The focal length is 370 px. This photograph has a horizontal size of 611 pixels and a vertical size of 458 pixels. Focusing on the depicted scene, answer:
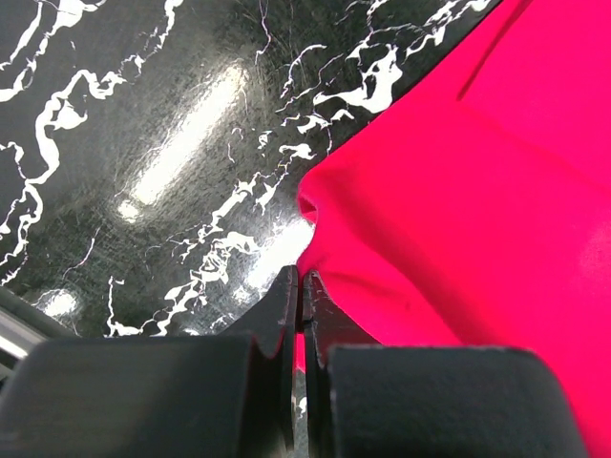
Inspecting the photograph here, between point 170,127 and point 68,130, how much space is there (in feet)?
0.220

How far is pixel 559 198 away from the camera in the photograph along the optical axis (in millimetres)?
257

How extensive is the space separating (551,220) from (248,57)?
237 millimetres

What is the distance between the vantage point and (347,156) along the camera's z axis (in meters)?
0.246

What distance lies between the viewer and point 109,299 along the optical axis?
283 mm

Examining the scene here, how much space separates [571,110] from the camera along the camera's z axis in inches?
9.22

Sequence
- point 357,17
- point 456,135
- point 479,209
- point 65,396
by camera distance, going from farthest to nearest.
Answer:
point 479,209
point 456,135
point 357,17
point 65,396

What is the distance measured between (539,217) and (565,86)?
8.8cm

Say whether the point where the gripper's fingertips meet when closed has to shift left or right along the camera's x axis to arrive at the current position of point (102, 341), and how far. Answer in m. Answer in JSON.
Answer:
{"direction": "left", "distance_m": 0.017}

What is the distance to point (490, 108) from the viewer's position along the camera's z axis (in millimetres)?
232

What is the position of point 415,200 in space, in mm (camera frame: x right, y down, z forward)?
(77, -22, 262)

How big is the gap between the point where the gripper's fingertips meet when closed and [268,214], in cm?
11.8

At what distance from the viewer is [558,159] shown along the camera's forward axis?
9.62 inches

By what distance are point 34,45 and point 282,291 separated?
23.0 cm

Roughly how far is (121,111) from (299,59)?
0.118 metres

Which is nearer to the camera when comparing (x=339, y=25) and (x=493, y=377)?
(x=493, y=377)

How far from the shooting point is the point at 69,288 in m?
0.280

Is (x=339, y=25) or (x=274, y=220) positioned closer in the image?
(x=339, y=25)

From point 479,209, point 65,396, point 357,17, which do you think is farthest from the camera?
point 479,209

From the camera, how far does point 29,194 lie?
254 millimetres

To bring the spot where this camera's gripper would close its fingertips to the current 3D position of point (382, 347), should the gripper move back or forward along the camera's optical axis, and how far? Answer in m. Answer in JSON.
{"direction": "back", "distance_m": 0.109}

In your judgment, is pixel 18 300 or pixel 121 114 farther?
pixel 18 300

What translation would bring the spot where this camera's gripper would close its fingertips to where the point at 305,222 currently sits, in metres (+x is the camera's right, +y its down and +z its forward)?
(0.001, -0.026, 0.114)

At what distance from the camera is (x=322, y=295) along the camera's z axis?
116mm

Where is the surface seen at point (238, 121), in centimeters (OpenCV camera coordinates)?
(-4.4, -7.1, 23.9)

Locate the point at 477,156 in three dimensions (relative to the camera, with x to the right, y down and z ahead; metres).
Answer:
(0.114, -0.050, 0.247)

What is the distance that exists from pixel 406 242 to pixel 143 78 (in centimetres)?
20.7
